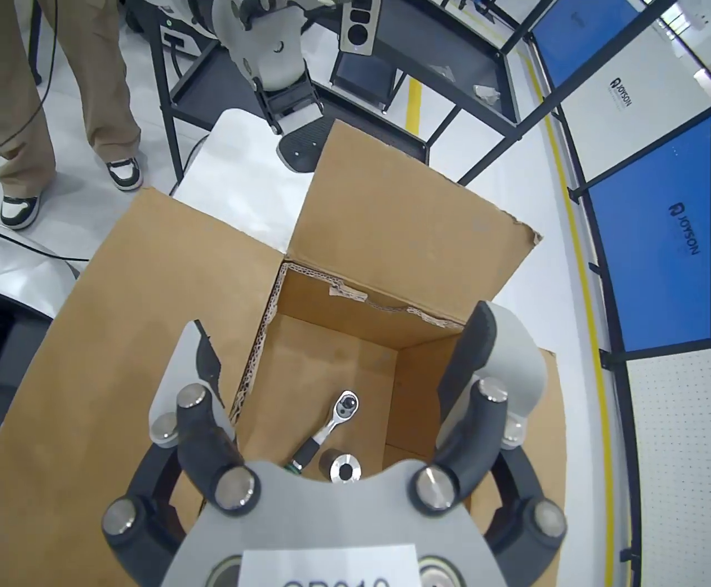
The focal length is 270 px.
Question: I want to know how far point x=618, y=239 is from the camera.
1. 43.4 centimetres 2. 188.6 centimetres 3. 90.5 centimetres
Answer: 2. 188.6 centimetres

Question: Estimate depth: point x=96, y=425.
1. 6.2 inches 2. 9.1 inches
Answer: 1. 6.2 inches

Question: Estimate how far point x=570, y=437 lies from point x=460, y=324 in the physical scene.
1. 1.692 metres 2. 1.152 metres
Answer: 1. 1.692 metres

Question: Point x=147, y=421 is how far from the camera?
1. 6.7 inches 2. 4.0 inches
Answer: 1. 6.7 inches

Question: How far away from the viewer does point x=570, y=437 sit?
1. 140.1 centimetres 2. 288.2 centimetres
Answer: 1. 140.1 centimetres

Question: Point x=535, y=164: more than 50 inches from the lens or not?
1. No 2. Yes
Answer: 2. Yes

